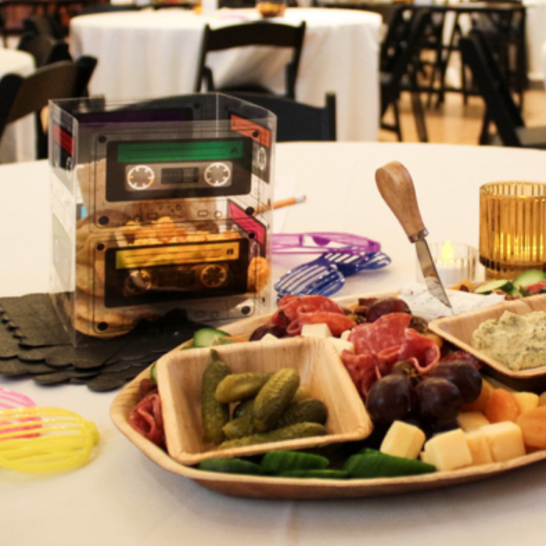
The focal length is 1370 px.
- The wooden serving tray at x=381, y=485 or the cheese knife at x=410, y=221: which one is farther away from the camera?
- The cheese knife
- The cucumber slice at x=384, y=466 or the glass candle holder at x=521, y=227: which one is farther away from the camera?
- The glass candle holder
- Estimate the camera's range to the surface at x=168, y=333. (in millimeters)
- 1005 mm
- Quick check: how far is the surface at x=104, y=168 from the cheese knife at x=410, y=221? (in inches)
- 8.9 in
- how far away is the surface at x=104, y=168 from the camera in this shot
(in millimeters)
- 963 mm
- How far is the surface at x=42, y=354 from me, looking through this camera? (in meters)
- 0.973 m
